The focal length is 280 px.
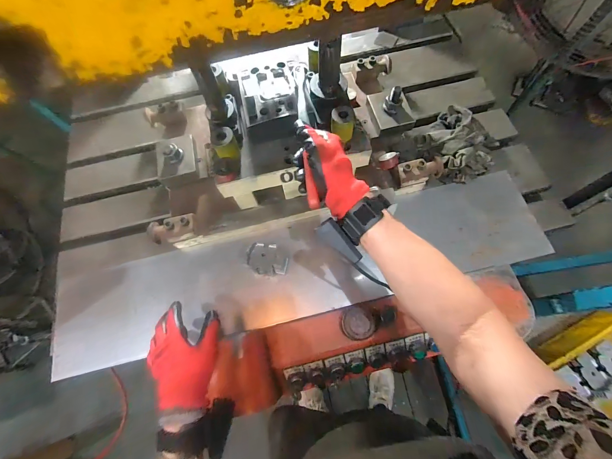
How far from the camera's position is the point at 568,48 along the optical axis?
98.4 centimetres

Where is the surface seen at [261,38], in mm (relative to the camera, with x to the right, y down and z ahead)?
(-27, -115, 170)

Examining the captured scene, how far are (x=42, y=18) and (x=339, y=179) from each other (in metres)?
0.286

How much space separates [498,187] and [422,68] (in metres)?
0.375

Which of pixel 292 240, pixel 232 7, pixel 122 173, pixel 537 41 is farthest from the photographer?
pixel 537 41

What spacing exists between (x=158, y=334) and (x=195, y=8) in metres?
0.424

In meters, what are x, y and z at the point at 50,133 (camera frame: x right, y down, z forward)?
(-1.447, -0.544, 1.590)

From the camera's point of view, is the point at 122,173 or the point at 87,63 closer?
the point at 87,63

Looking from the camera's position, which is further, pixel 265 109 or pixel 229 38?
pixel 265 109

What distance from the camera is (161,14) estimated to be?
0.147 m

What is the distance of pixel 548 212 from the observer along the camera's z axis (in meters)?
0.633

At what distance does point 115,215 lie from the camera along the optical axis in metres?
0.637

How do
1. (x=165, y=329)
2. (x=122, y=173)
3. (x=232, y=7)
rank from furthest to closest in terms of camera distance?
(x=122, y=173) → (x=165, y=329) → (x=232, y=7)

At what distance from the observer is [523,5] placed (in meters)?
1.059

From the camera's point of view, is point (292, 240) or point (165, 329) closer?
point (165, 329)

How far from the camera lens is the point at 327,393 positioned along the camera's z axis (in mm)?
1154

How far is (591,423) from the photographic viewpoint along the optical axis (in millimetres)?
195

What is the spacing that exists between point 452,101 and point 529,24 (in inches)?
29.51

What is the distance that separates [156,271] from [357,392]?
0.946 m

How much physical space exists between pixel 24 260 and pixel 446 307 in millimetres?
2145

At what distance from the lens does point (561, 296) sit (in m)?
0.590

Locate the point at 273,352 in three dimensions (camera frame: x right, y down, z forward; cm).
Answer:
(-6.2, 23.2, 53.3)

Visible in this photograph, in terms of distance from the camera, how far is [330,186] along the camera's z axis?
1.203 ft
